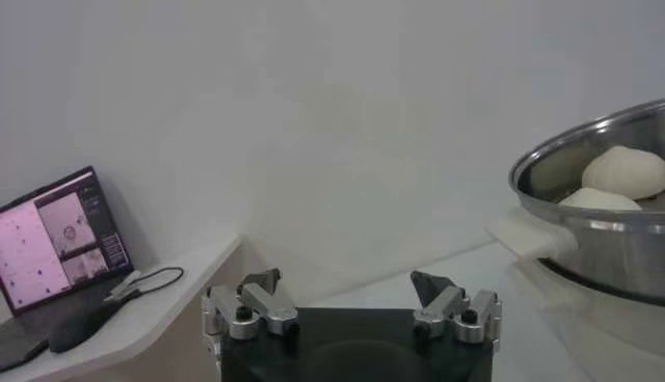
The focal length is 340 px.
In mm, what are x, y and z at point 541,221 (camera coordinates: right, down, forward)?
(189, 26, 309)

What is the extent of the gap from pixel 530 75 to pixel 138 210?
0.83 m

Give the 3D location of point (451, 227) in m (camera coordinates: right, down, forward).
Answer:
(0.235, 0.071, 0.683)

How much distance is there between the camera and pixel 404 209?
0.69 metres

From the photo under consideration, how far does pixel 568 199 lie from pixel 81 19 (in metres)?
0.88

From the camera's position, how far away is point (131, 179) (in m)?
0.74

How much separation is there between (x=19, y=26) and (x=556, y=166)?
1.00 meters

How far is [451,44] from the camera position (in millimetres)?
596

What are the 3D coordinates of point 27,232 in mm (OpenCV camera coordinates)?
(-686, 88, 757)

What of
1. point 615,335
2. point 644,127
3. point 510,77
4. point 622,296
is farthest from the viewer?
point 510,77

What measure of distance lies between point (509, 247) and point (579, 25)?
0.48 m

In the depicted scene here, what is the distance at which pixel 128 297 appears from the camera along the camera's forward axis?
1.929 ft

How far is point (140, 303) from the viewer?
0.54 meters

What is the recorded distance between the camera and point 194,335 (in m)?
0.83

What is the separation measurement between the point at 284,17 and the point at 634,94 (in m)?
0.62

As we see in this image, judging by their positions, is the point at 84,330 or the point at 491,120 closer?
the point at 84,330

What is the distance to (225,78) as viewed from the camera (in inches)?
26.25

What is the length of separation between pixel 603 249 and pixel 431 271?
0.43m

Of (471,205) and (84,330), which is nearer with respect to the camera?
(84,330)

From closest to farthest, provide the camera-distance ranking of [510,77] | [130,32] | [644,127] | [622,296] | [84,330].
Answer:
[622,296] < [644,127] < [84,330] < [510,77] < [130,32]

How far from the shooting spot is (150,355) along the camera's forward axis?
0.86 metres

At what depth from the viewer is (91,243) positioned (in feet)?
2.41

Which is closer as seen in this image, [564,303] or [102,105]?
[564,303]
